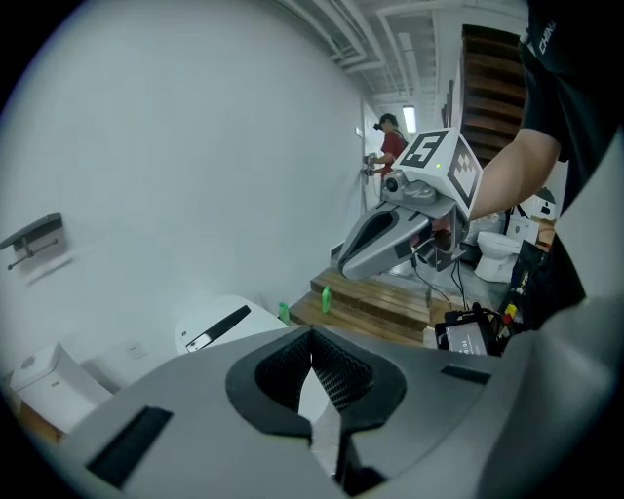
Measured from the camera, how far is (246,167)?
0.678 metres

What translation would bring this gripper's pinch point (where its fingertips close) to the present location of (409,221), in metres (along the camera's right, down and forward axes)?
(0.087, -0.082, 0.017)

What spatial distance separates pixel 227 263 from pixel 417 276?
1514 mm

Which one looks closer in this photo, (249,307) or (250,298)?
(249,307)

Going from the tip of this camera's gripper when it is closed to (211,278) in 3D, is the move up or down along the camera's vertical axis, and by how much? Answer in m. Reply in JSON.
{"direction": "down", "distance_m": 0.087}

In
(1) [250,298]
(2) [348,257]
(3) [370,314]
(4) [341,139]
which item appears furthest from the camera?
(4) [341,139]

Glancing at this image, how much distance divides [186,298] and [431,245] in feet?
2.874

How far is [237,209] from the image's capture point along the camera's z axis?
0.699 meters

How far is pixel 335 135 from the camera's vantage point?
1233 millimetres

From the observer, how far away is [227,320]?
541 mm

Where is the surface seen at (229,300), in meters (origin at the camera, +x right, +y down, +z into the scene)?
(-0.405, 0.249, 0.655)

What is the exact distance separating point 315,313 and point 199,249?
0.942m

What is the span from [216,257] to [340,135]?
1592 millimetres

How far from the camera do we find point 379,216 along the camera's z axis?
173mm

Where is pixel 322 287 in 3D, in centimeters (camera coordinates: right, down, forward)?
(10.0, 34.8, 133.3)

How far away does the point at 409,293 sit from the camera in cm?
110.8

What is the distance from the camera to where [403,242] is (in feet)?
0.404

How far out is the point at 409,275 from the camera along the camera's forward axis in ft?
4.016

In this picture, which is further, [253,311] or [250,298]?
[250,298]

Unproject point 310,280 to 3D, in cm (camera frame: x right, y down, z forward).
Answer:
(-0.8, 28.5, 138.9)

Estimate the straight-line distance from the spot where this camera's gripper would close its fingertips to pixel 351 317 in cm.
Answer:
112.5

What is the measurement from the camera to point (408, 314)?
0.918m

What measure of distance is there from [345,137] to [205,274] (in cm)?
179.8

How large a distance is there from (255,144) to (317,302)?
124.9 centimetres

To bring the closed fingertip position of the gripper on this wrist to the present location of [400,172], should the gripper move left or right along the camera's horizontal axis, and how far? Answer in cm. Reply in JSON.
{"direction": "right", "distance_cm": 9.4}

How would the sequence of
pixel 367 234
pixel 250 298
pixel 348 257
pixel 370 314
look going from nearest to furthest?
1. pixel 348 257
2. pixel 367 234
3. pixel 250 298
4. pixel 370 314

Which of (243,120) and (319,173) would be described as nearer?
(243,120)
